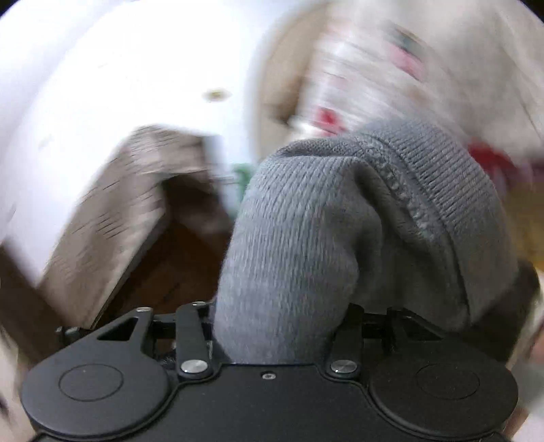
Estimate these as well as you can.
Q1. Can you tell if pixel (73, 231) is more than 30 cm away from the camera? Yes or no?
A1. yes

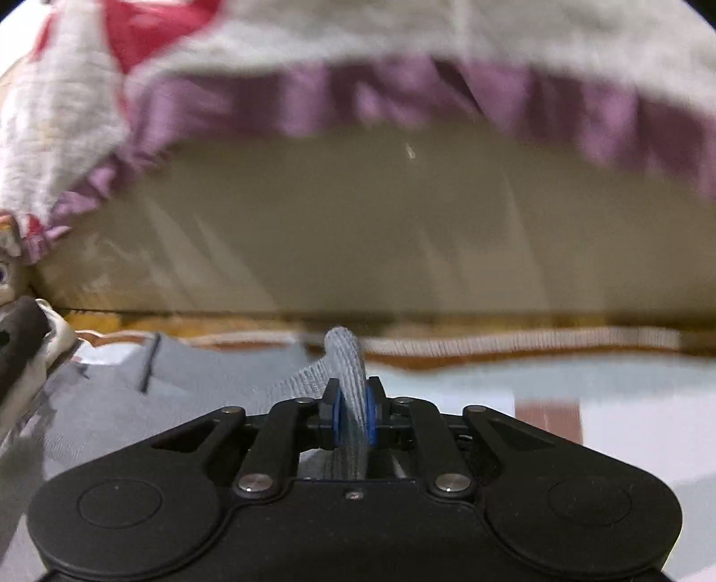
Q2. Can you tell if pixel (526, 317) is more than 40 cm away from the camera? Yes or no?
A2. no

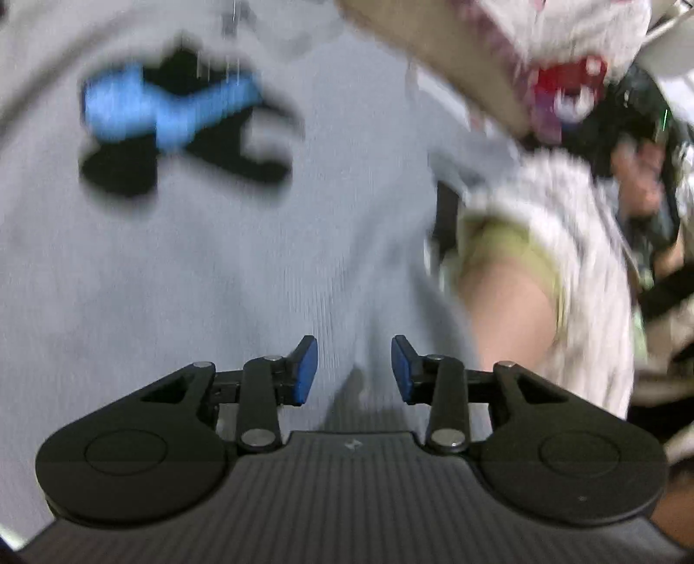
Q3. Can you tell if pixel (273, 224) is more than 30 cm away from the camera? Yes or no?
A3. no

